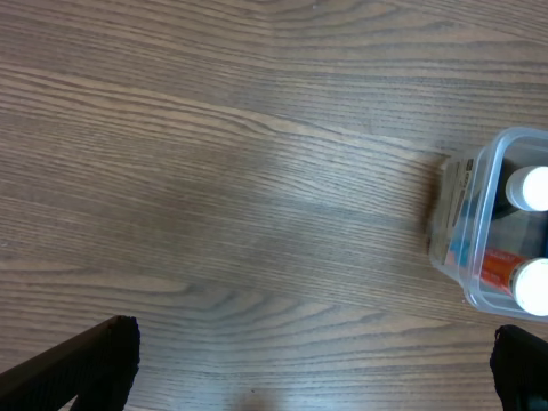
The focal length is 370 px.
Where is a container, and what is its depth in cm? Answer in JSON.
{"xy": [466, 233], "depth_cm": 26.5}
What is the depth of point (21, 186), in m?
0.310
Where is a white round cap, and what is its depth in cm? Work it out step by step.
Position in the image: (542, 283)
Edge pixels: (541, 258), (541, 315)
Apparent size = 315 - 258 = 57 px
True size: about 3.4 cm
Distance = focal length * true size / apparent size = 370 * 3.4 / 57 = 22.1 cm
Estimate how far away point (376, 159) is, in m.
0.344
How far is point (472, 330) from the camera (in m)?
0.364
